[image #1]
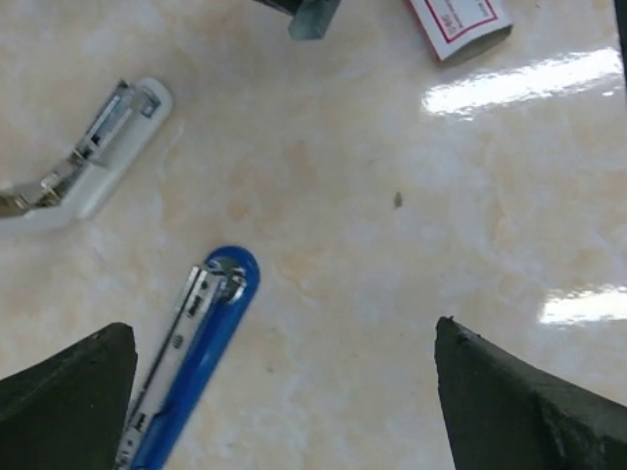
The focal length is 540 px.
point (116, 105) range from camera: 32.3 centimetres
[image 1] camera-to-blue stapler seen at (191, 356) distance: 31.2 centimetres
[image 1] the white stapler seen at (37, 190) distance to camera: 31.9 centimetres
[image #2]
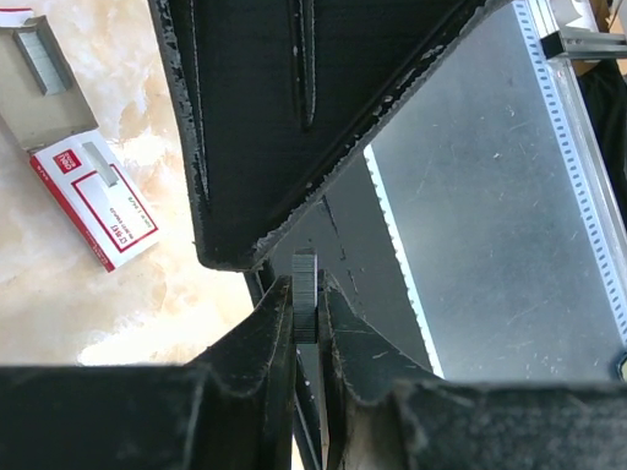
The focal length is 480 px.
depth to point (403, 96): 8.1 centimetres
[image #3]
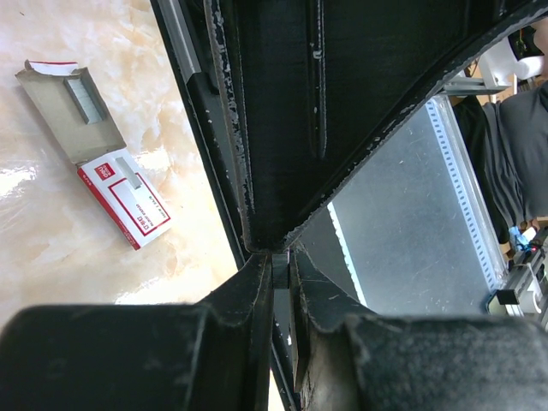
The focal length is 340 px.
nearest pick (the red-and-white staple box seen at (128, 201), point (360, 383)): point (360, 383)
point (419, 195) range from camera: 53.3 centimetres
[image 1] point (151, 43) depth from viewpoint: 35.4 centimetres
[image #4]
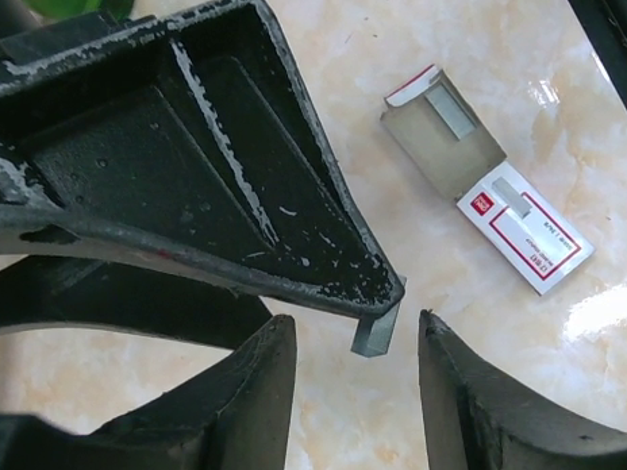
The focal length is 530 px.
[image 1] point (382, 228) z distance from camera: 29.8 centimetres
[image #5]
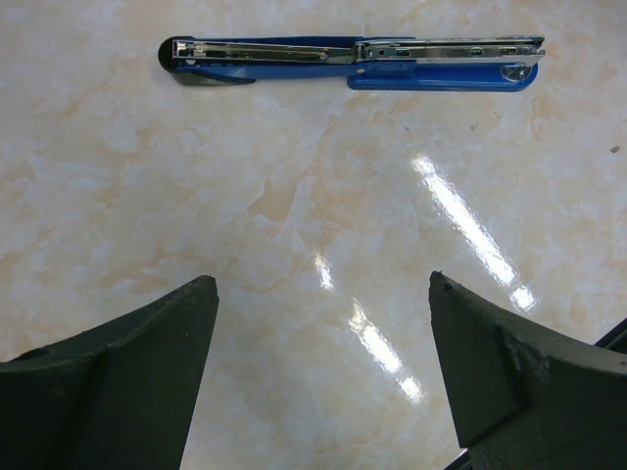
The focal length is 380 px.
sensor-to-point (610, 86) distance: 31.4 centimetres
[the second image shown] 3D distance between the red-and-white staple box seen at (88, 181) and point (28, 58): 7.7 centimetres
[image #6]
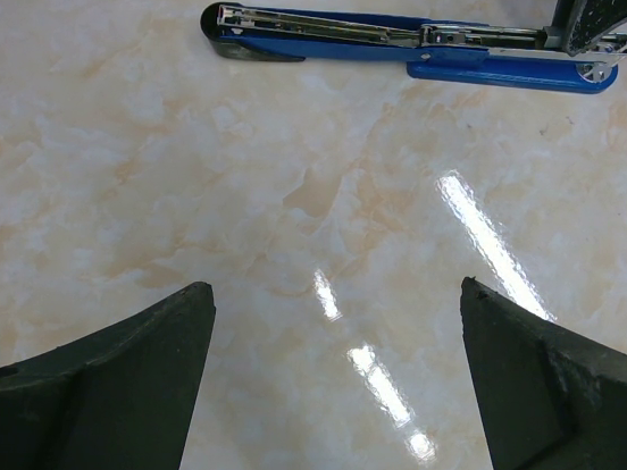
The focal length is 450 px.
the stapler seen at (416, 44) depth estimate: 28.5 centimetres
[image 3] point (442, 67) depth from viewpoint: 7.7 centimetres
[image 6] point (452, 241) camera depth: 29.8 centimetres
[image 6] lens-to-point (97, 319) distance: 28.3 centimetres
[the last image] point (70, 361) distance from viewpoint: 8.4 centimetres
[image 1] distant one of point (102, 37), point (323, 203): point (102, 37)
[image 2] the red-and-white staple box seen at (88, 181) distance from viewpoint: 23.8 centimetres
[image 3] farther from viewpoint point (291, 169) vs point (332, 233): point (332, 233)
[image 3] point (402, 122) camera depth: 8.5 centimetres
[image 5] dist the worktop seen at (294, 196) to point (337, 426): 17.8 centimetres
